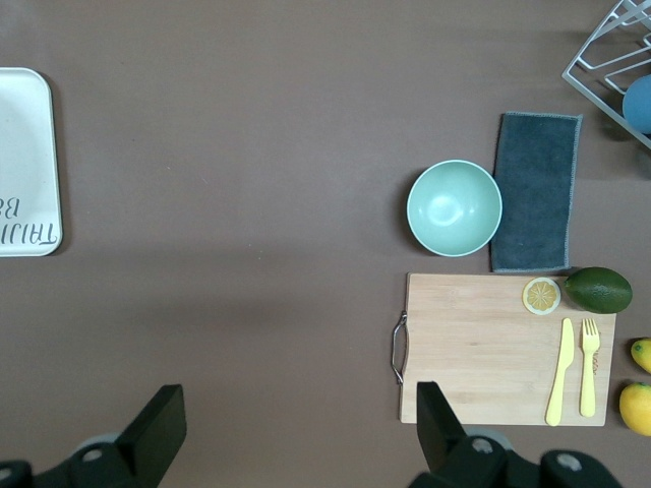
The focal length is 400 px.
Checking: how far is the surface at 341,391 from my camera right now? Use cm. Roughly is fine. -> 61 centimetres
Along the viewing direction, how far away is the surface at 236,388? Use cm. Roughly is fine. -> 61 centimetres
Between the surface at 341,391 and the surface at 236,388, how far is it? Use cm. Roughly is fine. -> 16 centimetres
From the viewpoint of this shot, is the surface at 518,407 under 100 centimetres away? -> yes
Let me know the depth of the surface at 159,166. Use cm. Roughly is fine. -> 57 centimetres
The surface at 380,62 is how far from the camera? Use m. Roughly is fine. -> 0.57 metres
